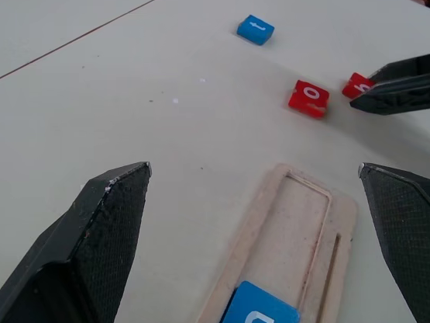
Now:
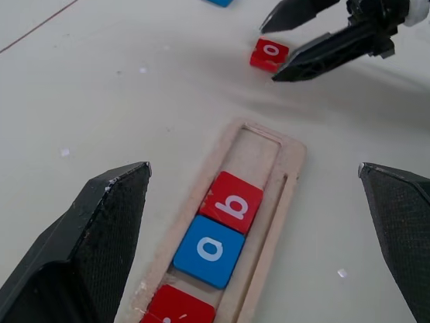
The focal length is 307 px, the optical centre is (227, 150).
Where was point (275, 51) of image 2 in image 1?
[315, 94]
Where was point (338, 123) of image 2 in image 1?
hidden
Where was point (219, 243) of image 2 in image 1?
[271, 320]
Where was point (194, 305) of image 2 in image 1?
out of view
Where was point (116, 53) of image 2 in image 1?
[149, 81]
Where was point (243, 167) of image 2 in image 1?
[290, 222]
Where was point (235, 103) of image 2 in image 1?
[276, 147]
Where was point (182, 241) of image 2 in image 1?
[224, 314]
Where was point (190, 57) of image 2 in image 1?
[226, 93]
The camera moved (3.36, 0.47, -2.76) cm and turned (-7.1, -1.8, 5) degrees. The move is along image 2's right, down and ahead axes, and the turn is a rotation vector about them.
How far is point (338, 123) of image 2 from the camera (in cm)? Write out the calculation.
Same point in image 1: hidden, so can't triangulate
Depth ≈ 24.8 cm
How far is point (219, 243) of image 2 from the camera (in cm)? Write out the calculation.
Same point in image 1: (271, 320)
Lens distortion: small
With the camera's turn undone = (271, 320) rotated by (7.1, 1.8, -5) degrees = (290, 270)
Parallax in x = 290 − 219 = 71 px
Pixels from centre = 290 − 227 = 63 px
Depth = (focal length × move right − pixels from centre × move ahead) / parallax = (307 × 3.36 − 63 × (-2.76)) / 71 = (1031.52 − (-173.88)) / 71 = 1205.4 / 71 = 17.0 cm
